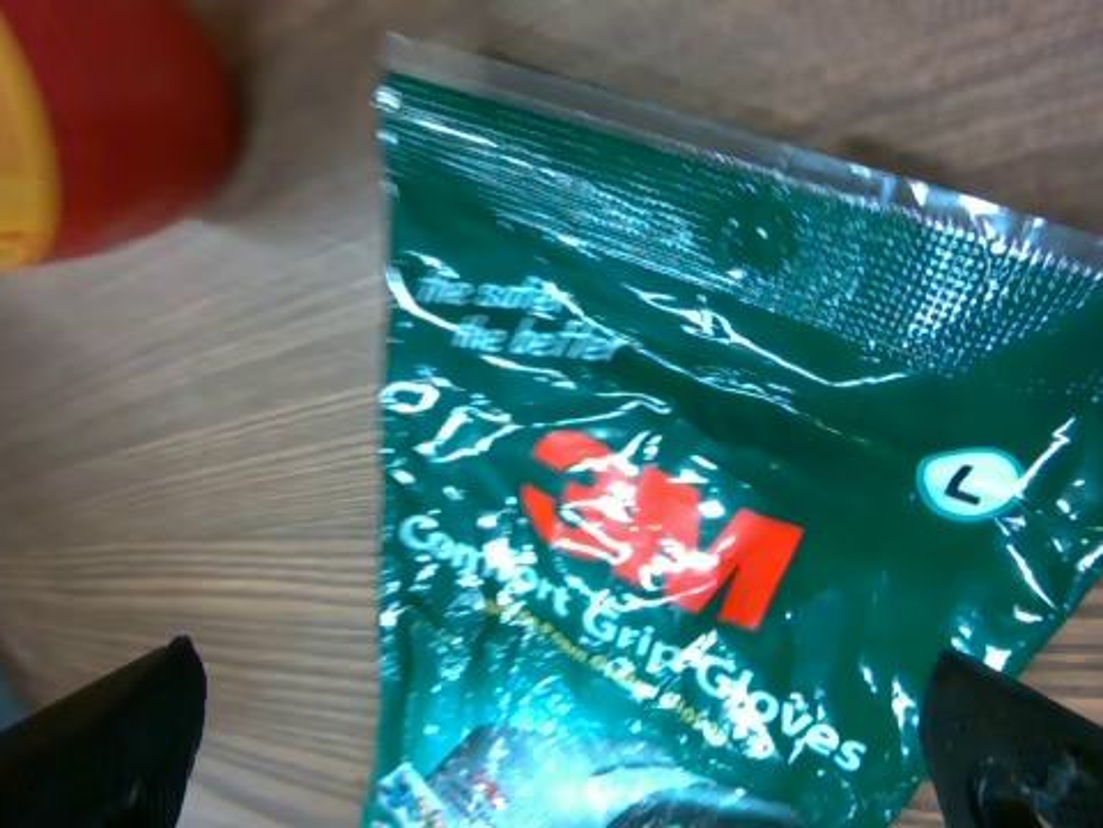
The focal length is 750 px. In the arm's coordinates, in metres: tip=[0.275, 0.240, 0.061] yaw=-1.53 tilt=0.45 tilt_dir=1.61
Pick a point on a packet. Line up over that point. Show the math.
Packet: at (803, 403)
Where the gripper would land: (693, 484)
Offset right in the picture ≈ 0.018 m
Offset up in the picture ≈ 0.019 m
Picture right, in the arm's axes = (cos(yaw), sin(yaw)) = (cos(-1.53), sin(-1.53)) = (0.041, -0.999)
Picture up, in the arm's axes = (-sin(yaw), cos(yaw)) = (0.999, 0.041)
Move = offset right × picture right + offset up × picture up = 0.018 × (0.041, -0.999) + 0.019 × (0.999, 0.041) = (0.020, -0.017) m
Target = tip + move = (0.275, 0.240) + (0.020, -0.017) = (0.295, 0.223) m
Distance to move = √(0.020² + (-0.017)²) = 0.026 m
Lined up already (within 0.02 m)? 0.026 ≥ 0.02, so no
